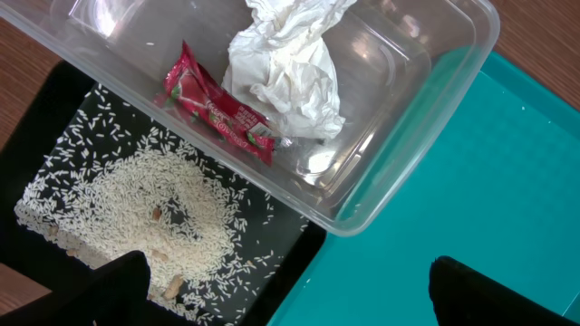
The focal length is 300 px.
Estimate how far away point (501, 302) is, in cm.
6.5
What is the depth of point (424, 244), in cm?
31.0
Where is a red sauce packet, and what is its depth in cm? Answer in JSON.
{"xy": [217, 103], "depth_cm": 23.6}
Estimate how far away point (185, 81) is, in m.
0.258
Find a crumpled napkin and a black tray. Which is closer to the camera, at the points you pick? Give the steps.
Crumpled napkin: pixel (285, 67), depth ≈ 24.5 cm
Black tray: pixel (299, 263), depth ≈ 29.7 cm
Depths: 24.5 < 29.7
Closer to the camera: crumpled napkin
